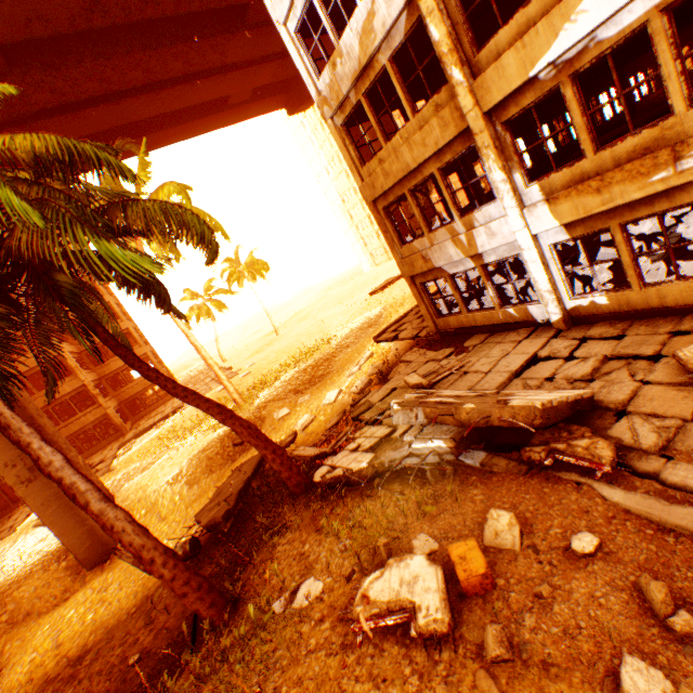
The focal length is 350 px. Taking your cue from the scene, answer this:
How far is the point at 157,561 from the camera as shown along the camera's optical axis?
5.75 m

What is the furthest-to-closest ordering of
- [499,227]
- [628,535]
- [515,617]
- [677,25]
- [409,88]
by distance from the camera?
1. [677,25]
2. [409,88]
3. [499,227]
4. [628,535]
5. [515,617]

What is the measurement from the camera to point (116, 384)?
38.5m

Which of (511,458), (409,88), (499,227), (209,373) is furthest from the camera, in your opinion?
(209,373)

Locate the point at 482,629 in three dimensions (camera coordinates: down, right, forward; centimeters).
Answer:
(289, 139, 354)

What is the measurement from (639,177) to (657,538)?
619 cm

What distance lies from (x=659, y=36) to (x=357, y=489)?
915 cm

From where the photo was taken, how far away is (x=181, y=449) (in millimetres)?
19328

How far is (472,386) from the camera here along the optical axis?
29.4 feet

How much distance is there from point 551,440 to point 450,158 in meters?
7.51

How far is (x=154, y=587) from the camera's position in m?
10.7

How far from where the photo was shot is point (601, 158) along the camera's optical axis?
6797 mm

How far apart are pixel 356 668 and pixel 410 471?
3.58 m

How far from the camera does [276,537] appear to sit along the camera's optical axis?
6.80m

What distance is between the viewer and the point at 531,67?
6762 mm

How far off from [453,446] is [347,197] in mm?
68286

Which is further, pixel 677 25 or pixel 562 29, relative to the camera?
pixel 677 25

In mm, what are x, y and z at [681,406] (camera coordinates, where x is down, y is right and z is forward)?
(916, 5108, 5281)

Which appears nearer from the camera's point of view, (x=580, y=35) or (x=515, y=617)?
(x=515, y=617)

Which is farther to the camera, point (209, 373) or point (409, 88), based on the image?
point (209, 373)

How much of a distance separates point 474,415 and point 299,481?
4853 millimetres

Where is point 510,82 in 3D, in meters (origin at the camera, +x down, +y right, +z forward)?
(-5.45, 3.39, 7.16)

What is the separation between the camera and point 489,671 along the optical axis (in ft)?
10.5
